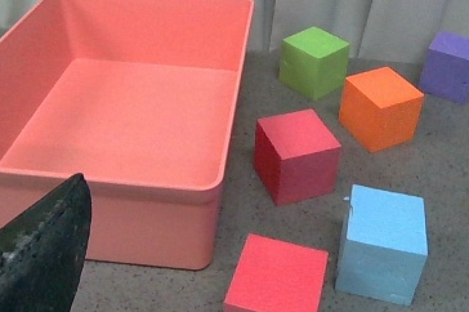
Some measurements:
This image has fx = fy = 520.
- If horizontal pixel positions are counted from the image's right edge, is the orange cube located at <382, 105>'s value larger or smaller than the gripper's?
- smaller
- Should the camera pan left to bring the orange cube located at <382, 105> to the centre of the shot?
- no
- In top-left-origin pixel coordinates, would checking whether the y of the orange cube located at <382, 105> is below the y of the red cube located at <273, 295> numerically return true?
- yes
